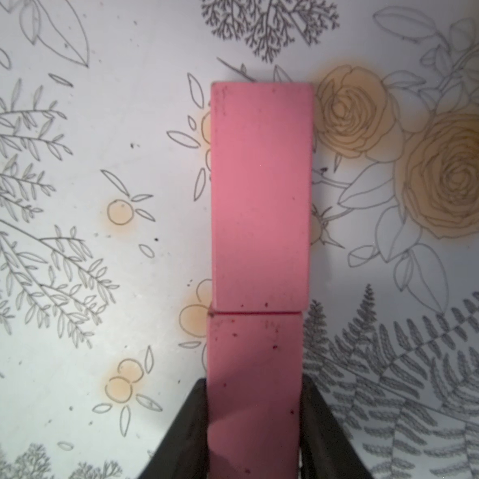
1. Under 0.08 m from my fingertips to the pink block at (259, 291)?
Yes.
